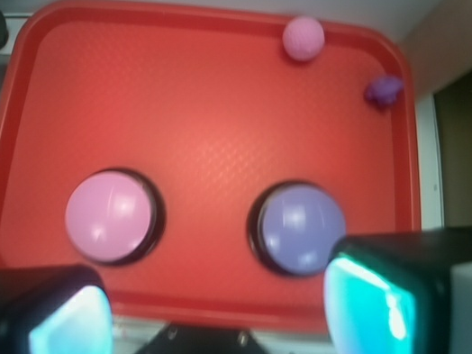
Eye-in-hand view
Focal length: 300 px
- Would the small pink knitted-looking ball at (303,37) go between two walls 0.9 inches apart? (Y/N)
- N
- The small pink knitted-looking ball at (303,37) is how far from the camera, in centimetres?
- About 28.3 centimetres.
